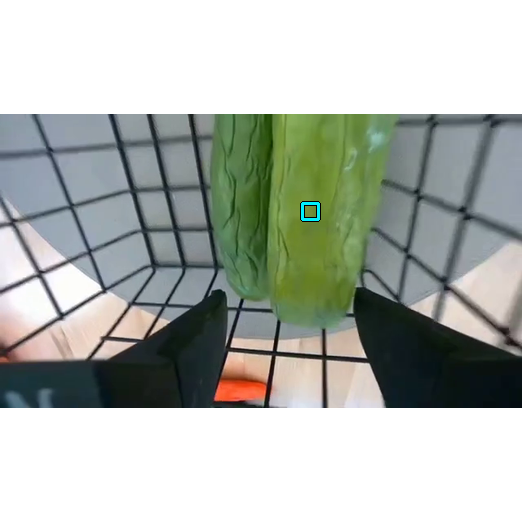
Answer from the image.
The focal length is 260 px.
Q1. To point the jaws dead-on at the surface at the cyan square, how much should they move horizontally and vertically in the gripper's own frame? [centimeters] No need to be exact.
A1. right: 1 cm and up: 4 cm

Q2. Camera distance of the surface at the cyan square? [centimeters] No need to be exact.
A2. 9 cm

